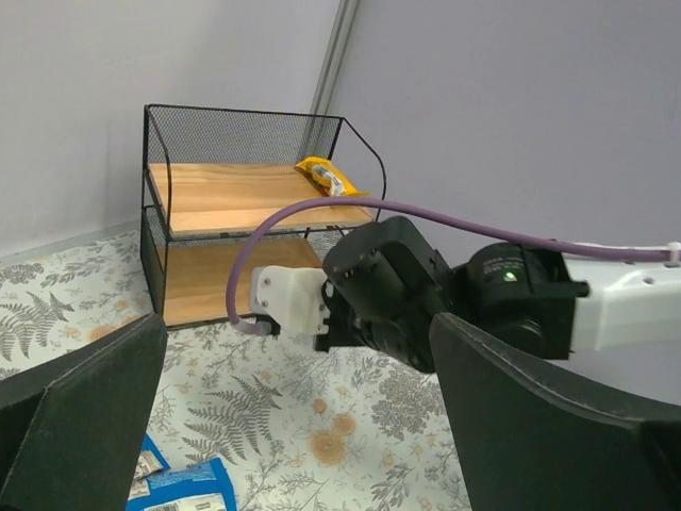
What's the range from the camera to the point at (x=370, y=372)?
Estimated at 66 cm.

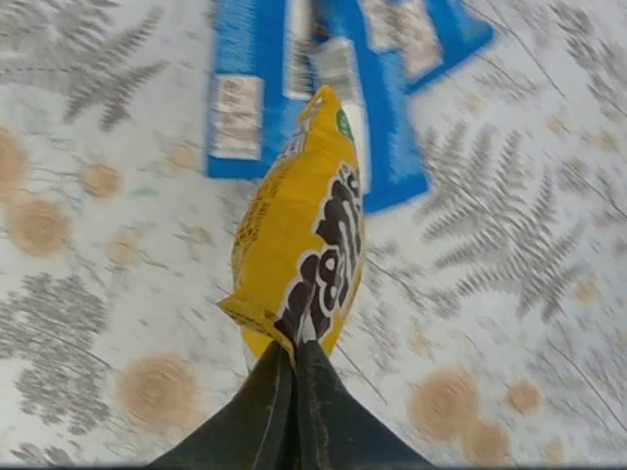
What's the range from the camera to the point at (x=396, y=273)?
Estimated at 38 cm.

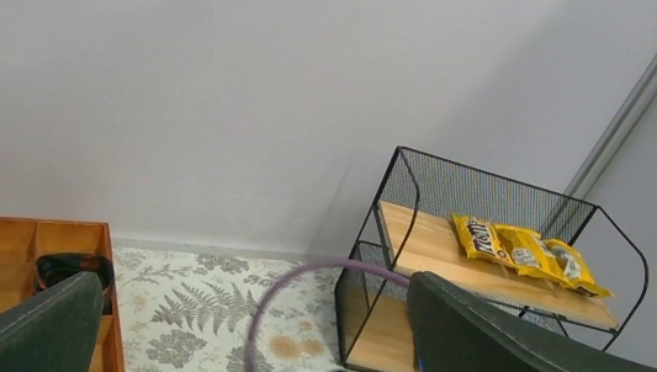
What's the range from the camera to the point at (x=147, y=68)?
Estimated at 63 cm.

